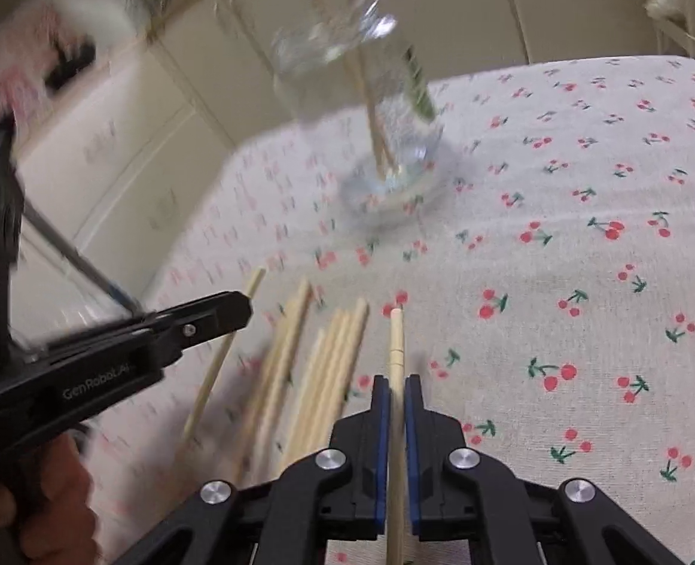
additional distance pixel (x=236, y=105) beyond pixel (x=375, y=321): 1025 mm
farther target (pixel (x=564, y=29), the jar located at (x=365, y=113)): Pixel (x=564, y=29)
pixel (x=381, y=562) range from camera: 106 mm
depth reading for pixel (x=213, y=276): 275 mm
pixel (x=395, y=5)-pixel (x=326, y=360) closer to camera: Pixel (x=326, y=360)
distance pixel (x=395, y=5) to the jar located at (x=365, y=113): 827 mm
